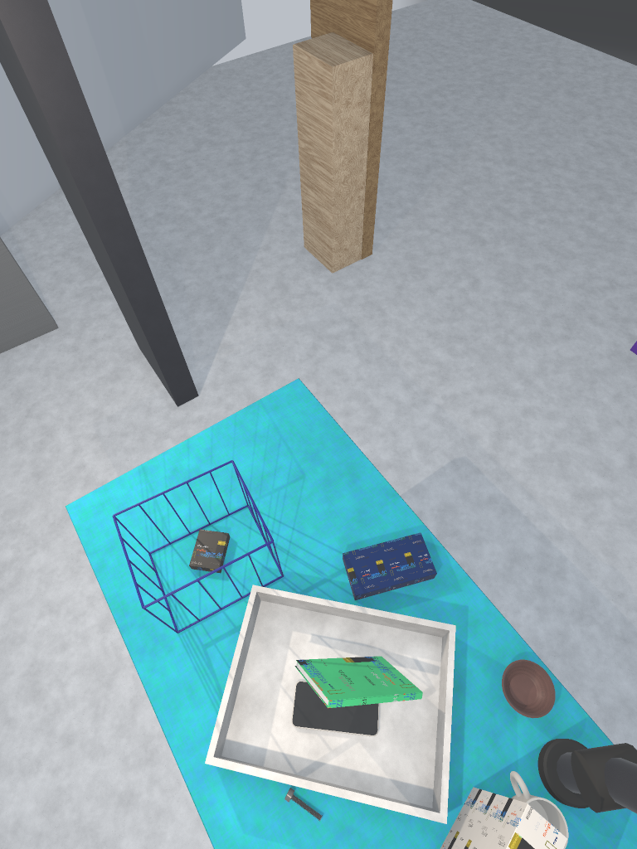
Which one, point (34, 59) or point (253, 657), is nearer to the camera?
point (253, 657)

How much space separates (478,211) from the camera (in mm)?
2888

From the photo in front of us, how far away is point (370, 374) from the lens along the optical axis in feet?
7.337

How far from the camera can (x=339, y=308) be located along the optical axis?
2471mm

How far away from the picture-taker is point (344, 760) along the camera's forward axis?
0.879 metres

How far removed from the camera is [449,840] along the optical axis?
31.42 inches

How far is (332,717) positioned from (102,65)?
3.840 metres

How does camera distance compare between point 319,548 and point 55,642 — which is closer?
point 319,548

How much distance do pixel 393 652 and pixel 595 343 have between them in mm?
1946

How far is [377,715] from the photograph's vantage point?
90.9 cm

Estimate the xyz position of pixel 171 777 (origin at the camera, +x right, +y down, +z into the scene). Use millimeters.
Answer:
(-430, 1030, 1433)

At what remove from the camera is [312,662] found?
881 mm

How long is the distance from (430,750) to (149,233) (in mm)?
2849

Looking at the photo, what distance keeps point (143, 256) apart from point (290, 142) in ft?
7.586

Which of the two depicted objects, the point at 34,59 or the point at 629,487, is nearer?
the point at 34,59

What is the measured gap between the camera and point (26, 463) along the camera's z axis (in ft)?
6.634

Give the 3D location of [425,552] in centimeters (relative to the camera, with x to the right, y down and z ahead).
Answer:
(22.7, 27.3, 104.7)
